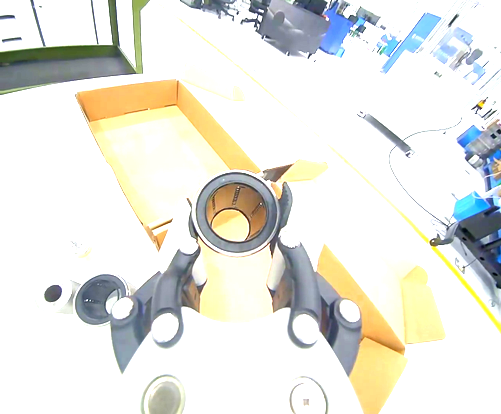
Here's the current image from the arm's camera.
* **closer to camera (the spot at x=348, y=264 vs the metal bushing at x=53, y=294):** metal bushing at x=53, y=294
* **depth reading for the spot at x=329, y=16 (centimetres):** 329.0
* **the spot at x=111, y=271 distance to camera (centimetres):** 25.9
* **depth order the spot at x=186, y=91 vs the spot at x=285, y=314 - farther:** spot at x=186, y=91
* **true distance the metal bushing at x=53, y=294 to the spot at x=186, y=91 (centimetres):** 43.7
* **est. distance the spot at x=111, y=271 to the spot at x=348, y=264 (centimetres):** 36.2
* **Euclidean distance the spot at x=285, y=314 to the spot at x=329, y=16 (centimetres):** 500.3
